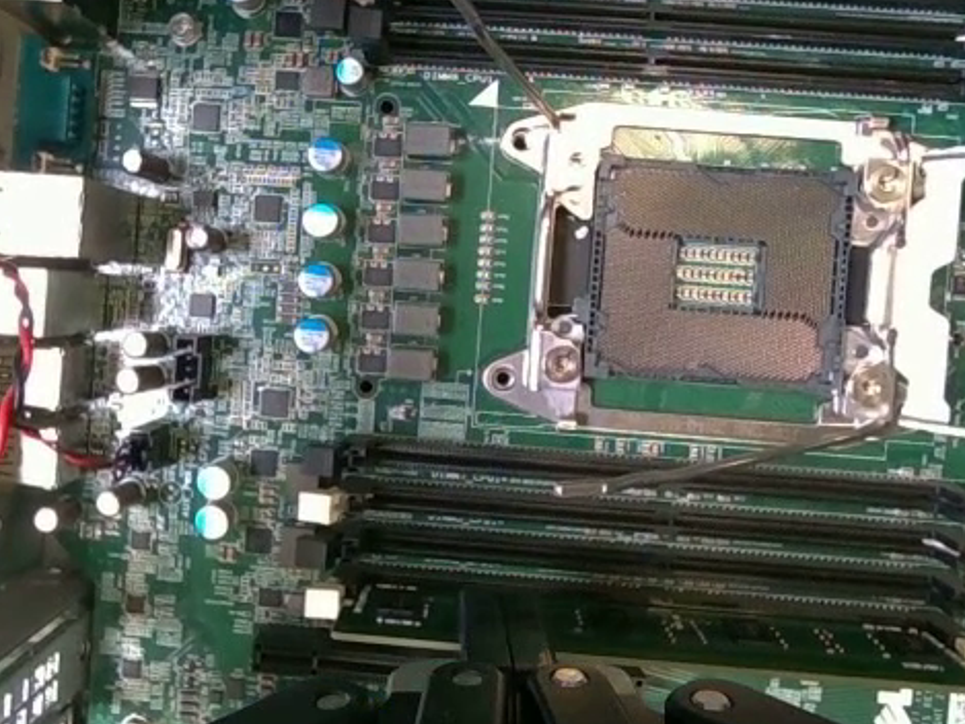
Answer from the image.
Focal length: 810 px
Operator: Edge to edge, how wide is the CPU socket @ (776, 272) (inches)? Roughly is fine.
Robot: 3
Operator: Camera distance of the CPU socket @ (776, 272) (inches)? Roughly is fine.
Robot: 7
